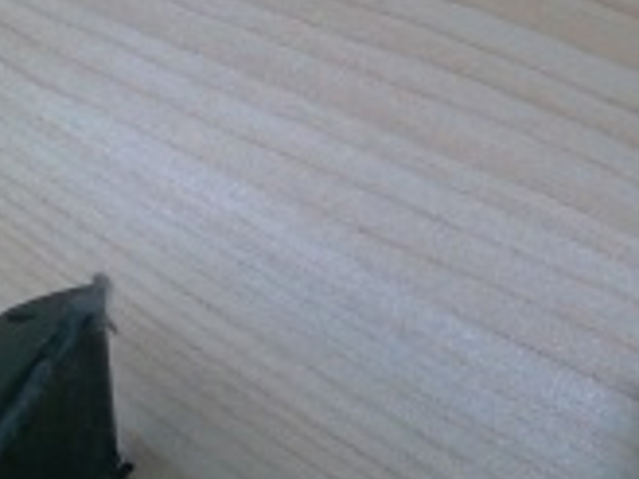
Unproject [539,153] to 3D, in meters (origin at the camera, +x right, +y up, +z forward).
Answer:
(0.034, 0.013, 0.129)

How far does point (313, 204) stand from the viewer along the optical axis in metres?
0.124

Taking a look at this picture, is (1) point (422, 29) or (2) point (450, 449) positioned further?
(1) point (422, 29)

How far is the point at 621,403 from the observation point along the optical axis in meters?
0.108

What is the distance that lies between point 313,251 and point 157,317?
0.077 ft

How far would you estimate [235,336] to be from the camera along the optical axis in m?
0.113

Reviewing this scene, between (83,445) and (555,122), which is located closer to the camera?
(83,445)

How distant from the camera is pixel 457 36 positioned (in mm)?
142

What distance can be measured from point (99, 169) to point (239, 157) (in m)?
0.021

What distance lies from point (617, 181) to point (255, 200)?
5.4cm

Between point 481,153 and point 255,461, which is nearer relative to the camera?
point 255,461

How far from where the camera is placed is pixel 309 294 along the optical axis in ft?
0.382

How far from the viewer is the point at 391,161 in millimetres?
129

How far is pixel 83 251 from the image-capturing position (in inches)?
4.75

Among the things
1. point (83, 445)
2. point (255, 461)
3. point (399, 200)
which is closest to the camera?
point (83, 445)

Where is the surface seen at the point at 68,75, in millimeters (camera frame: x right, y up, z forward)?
(-40, 26, 138)

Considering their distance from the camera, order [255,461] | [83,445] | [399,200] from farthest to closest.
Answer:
[399,200]
[255,461]
[83,445]

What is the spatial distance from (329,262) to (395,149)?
0.022 meters

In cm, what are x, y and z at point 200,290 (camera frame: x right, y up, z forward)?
(-1.6, -0.7, 11.7)

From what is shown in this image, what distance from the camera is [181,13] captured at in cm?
14.5

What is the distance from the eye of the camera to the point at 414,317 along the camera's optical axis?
0.376 feet

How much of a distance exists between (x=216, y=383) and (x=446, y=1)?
0.257 feet

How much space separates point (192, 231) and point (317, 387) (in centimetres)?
3.0
